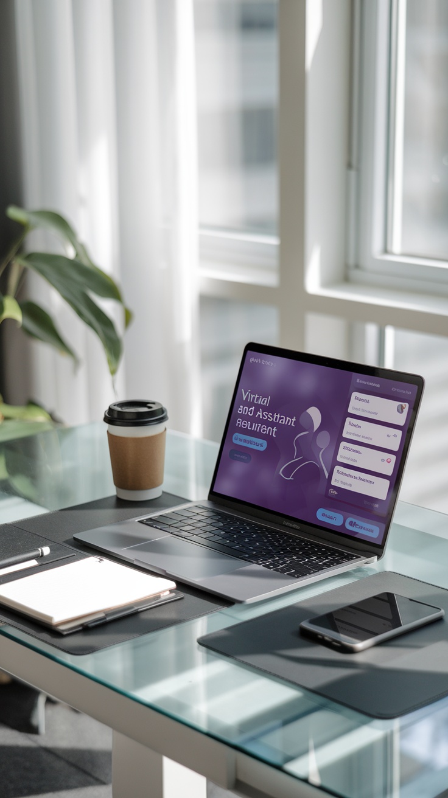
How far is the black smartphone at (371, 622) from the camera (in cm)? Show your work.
Edge pixels: (300, 629), (443, 610)
Real span across the view ~ 16.4 cm
Apparent span = sqrt((443 - 300)**2 + (629 - 610)**2) = 144 px
Focal length ~ 1790 px
Depth = focal length * real span / apparent span = 1790 * 16.4 / 144 = 203.9 cm
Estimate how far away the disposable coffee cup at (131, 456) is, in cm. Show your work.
Edge pixels: (135, 399), (135, 501)
Real span across the view ~ 13.6 cm
Apparent span = 501 - 399 = 102 px
Depth = focal length * real span / apparent span = 1790 * 13.6 / 102 = 238.7 cm
